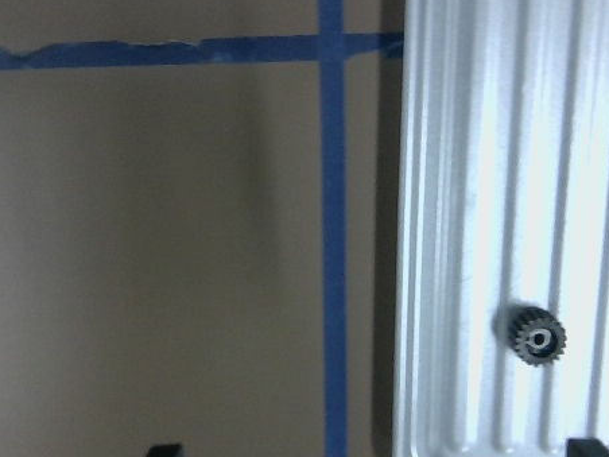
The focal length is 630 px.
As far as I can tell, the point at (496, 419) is twenty-six centimetres from the camera.
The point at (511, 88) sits twenty-four centimetres from the camera.
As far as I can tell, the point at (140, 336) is twenty-seven centimetres from the camera.
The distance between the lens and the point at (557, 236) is twenty-five centimetres.
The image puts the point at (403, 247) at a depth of twenty-five centimetres.
